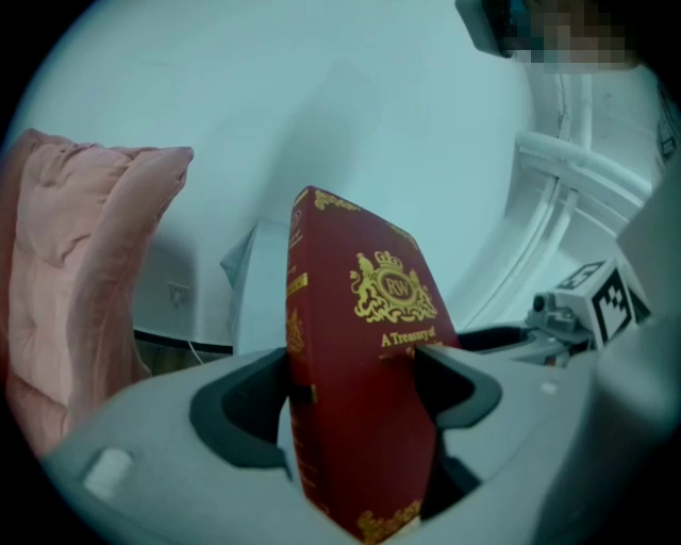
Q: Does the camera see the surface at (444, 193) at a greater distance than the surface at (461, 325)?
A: No
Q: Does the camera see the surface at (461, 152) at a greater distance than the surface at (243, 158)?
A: Yes
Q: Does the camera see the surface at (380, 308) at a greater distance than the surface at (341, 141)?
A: No
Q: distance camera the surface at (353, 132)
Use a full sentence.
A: The estimated depth of the surface at (353, 132) from the camera is 40.3cm.
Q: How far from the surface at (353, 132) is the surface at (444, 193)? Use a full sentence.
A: In the real scene, the surface at (444, 193) and the surface at (353, 132) are separated by 53.6cm, point to point.
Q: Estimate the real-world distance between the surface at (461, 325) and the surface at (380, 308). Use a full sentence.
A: Taking depth into account, the surface at (461, 325) and the surface at (380, 308) are 152.9cm apart.
